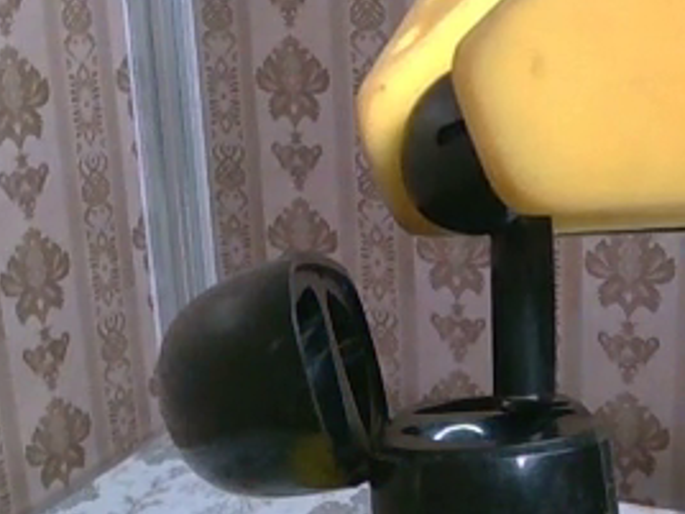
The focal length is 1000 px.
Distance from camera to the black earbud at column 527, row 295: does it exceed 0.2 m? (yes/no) No
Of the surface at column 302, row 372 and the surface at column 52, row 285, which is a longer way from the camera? The surface at column 52, row 285 lies farther out.
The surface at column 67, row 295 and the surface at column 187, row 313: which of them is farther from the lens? The surface at column 67, row 295 is farther.
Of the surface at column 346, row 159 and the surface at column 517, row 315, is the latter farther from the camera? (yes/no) No
